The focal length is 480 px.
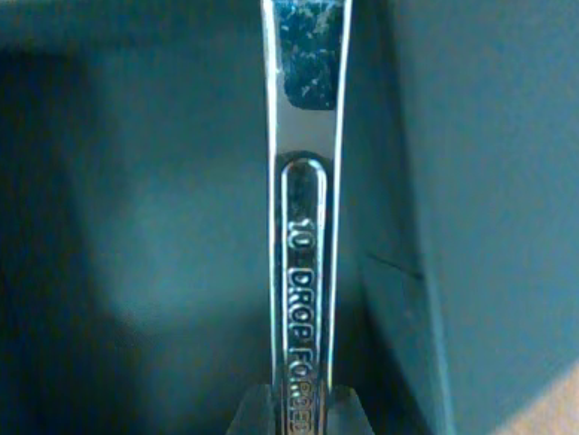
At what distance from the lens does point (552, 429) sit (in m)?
0.294

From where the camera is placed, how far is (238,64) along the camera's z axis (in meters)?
0.241

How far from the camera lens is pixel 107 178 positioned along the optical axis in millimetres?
238

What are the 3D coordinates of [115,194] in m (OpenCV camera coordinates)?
(-0.085, -0.011, 0.240)

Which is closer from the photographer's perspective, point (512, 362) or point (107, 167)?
point (512, 362)

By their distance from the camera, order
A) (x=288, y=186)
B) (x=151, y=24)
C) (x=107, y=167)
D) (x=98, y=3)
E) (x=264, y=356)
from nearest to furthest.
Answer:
1. (x=288, y=186)
2. (x=98, y=3)
3. (x=151, y=24)
4. (x=107, y=167)
5. (x=264, y=356)

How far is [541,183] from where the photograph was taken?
23.8 centimetres

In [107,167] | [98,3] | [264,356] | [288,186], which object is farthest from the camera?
[264,356]

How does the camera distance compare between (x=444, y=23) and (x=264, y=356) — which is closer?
(x=444, y=23)

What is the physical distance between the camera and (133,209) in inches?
9.52

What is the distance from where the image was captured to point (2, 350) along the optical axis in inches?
8.69

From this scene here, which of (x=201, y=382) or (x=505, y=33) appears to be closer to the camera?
(x=505, y=33)

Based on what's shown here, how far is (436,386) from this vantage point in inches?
7.49

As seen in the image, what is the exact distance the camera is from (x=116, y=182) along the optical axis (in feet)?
0.784

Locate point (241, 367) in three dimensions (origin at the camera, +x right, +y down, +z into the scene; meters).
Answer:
(-0.025, 0.080, 0.256)

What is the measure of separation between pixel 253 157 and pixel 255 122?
0.67 inches

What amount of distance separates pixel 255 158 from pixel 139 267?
8.1cm

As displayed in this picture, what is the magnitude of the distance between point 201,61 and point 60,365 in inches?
6.58

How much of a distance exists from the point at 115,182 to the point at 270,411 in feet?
0.609

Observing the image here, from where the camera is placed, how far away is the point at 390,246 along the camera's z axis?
0.213 meters

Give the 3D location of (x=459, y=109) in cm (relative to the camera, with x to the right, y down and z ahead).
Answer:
(7.1, -4.5, 20.1)

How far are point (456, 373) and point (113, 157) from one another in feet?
0.604

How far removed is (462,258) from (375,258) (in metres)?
0.044
